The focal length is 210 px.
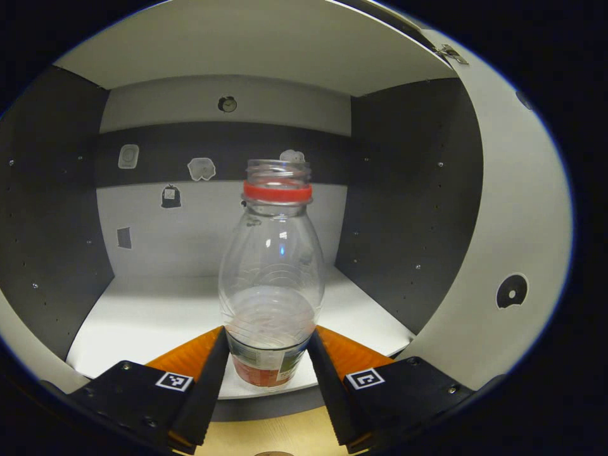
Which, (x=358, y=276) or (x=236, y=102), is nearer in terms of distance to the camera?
(x=236, y=102)

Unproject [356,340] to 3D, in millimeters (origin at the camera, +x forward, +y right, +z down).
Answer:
(239, 81, 176)

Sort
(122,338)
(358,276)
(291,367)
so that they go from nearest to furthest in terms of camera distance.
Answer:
(291,367)
(122,338)
(358,276)

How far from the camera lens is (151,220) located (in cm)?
27.5

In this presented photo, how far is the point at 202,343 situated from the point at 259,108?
379 millimetres

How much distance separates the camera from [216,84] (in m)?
0.246

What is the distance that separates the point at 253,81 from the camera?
269 millimetres

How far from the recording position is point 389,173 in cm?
30.0

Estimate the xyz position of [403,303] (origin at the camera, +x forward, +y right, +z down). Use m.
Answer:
(0.272, 0.161, 0.130)

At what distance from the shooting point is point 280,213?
0.088 meters

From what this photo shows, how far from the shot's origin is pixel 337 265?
0.453 m

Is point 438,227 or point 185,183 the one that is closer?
point 438,227

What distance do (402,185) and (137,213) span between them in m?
0.438

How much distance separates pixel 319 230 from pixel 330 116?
0.874ft

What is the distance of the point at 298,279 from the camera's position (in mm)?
95

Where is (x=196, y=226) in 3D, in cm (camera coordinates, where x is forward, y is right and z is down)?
(31.3, -18.3, -0.4)

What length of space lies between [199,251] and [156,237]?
0.087 m

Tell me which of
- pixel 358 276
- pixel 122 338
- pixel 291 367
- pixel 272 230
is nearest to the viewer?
pixel 272 230

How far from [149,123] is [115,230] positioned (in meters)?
0.229

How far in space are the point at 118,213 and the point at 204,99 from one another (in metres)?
0.276

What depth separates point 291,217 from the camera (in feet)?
0.299

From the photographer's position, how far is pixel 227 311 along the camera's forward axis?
0.097 m

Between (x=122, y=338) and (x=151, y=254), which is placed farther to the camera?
(x=151, y=254)
